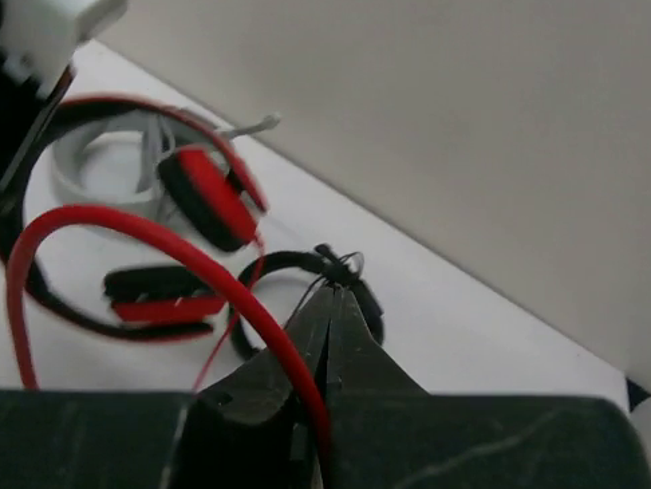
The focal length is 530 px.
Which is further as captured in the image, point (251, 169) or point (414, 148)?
point (251, 169)

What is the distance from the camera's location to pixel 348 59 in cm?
68.4

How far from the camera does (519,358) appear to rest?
74.2 centimetres

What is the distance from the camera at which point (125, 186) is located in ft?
2.153

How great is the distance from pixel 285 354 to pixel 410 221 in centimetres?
72.7

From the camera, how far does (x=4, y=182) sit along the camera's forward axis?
29.6 centimetres

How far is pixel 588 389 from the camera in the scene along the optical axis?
0.758 metres

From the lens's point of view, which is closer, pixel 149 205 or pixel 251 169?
pixel 149 205

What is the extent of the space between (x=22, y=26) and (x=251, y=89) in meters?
0.533

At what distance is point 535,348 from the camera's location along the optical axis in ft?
2.513

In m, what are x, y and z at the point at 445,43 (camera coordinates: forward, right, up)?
(0.623, 0.145, 0.243)

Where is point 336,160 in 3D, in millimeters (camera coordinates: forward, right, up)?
(788, 18, 127)

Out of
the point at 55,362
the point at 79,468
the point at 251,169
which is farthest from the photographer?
the point at 251,169

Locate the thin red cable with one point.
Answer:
(156, 239)

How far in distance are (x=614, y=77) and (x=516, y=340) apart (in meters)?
0.386

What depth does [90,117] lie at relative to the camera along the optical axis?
36.7 cm

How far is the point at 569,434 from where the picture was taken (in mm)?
32

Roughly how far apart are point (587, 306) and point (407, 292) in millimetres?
280
